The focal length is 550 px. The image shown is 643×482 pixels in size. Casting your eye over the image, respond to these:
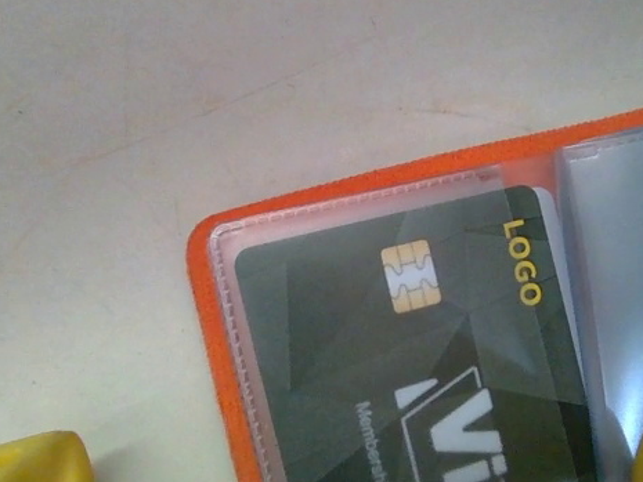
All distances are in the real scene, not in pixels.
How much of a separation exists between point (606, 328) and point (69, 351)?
0.324ft

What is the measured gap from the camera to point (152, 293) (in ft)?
0.35

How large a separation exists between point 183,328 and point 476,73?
7.6cm

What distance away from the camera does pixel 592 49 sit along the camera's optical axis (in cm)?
10.5

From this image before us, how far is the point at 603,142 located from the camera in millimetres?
98

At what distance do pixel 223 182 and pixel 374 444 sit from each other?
2.24 inches

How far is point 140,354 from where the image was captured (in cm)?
10.5

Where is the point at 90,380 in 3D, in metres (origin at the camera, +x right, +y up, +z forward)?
(-0.044, -0.027, 0.105)

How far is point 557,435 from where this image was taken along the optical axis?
0.295 feet

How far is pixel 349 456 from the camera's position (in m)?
0.10

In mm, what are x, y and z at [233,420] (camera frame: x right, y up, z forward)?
(-17, -34, 102)

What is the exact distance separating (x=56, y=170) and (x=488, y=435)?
9.5 centimetres

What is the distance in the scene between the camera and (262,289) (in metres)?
0.10

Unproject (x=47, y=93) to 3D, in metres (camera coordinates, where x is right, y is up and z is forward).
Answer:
(-0.054, 0.029, 0.110)

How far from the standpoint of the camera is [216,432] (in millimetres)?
103

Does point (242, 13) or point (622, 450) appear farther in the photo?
point (242, 13)

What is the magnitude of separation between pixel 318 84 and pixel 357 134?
0.01 meters

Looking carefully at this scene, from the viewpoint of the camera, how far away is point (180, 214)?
0.11m

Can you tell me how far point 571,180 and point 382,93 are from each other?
39mm
